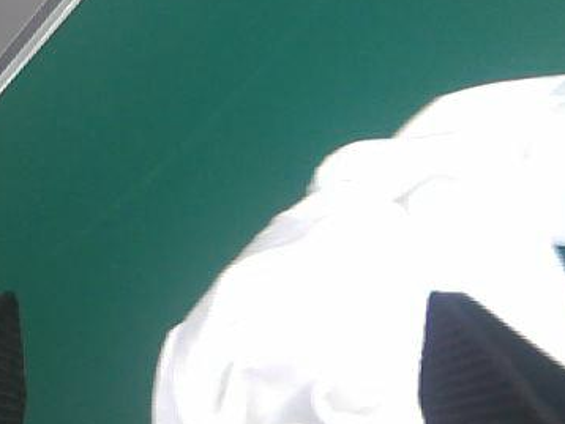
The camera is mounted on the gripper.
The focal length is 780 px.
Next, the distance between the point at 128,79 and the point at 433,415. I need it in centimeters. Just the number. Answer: 42.0
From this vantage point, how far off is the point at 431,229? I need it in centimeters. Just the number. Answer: 29.3
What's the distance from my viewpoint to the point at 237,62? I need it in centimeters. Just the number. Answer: 45.5
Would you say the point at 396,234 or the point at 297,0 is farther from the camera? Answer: point at 297,0
